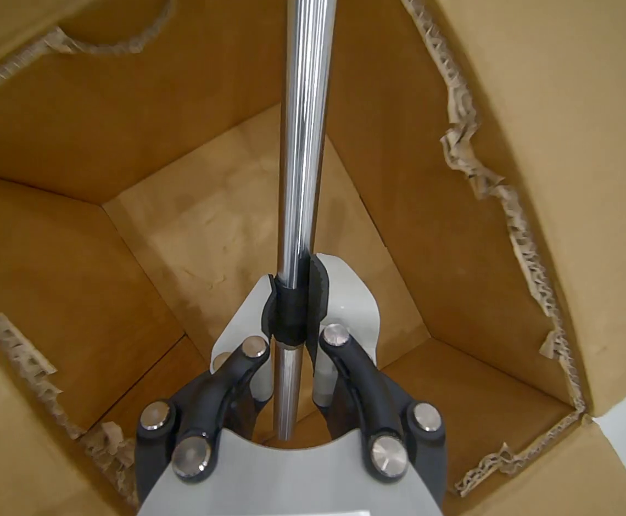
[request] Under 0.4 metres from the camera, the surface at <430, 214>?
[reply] Yes.
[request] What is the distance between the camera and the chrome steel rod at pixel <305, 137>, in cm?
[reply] Approx. 9.8 centimetres.
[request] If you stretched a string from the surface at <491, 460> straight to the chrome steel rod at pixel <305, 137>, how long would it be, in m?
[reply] Approx. 0.206 metres.
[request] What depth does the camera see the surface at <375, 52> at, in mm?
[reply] Approx. 153 millimetres.
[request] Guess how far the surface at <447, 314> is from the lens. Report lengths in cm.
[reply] Approx. 24.3 centimetres.
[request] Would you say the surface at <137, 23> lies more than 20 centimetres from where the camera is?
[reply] No.
